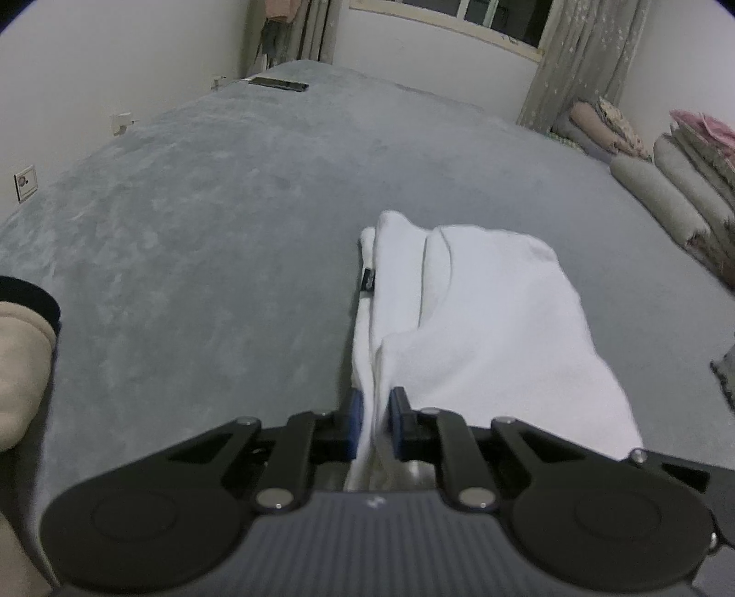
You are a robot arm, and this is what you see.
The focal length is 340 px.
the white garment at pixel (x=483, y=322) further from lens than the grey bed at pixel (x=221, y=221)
no
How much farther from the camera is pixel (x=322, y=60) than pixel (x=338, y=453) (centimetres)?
173.5 centimetres
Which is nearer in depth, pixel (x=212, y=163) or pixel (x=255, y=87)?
pixel (x=212, y=163)
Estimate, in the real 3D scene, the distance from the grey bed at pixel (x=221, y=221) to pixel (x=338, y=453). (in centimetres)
24.6 centimetres
